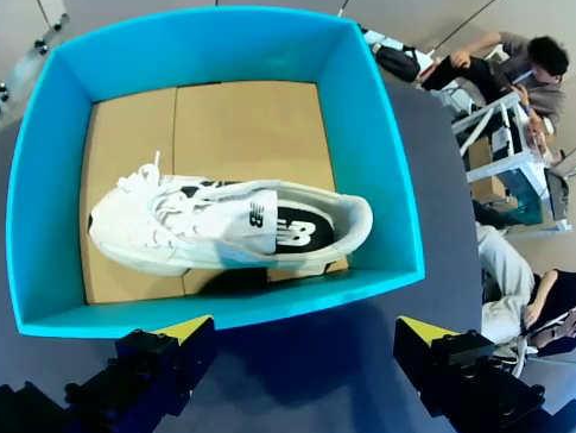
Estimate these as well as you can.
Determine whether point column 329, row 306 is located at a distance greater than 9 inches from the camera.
no
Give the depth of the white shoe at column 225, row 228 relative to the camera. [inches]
7.7 inches
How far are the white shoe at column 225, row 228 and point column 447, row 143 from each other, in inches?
18.5 inches
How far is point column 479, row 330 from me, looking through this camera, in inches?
14.7 inches
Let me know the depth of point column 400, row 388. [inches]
12.3 inches
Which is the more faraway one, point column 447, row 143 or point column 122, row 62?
point column 447, row 143
